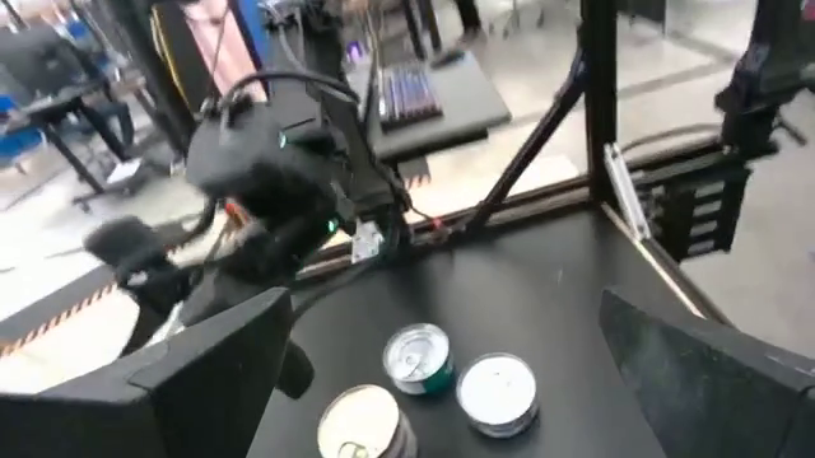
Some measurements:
**alignment move for the tin at pixel (363, 431), in centimetres? Roughly is fine. Say it as you would aloud.**
left six centimetres, down twenty-seven centimetres

**Figure out the distance from the fingertips to the can at pixel (497, 389). Give it in centimetres. Roughly is fine. Say it as you would aloud.**
thirty-eight centimetres

**Along the tool's pointing axis, how far past the tip is the tin at pixel (363, 431), in centimetres? Roughly is fine. Say it as you would aloud.**
twenty-two centimetres

